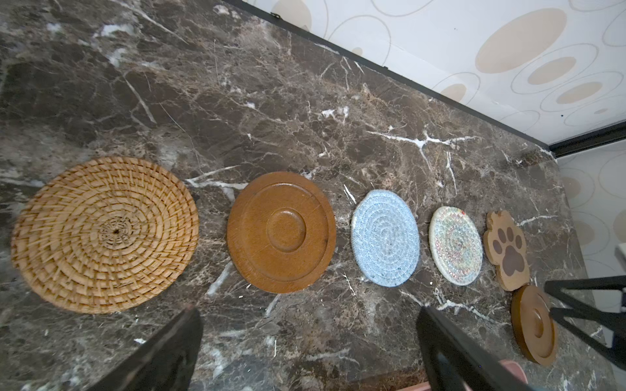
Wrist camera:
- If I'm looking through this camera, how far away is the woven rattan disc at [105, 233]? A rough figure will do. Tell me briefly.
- Roughly 161mm.
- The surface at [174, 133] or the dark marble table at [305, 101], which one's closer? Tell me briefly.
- The surface at [174, 133], it seems.
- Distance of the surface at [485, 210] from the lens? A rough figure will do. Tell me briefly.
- Estimated at 377mm.
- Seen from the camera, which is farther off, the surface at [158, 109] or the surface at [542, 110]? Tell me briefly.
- Probably the surface at [542, 110].
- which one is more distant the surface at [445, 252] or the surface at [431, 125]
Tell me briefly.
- It's the surface at [431, 125].
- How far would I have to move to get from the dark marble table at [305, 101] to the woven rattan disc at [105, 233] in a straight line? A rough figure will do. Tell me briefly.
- It's about 223mm.
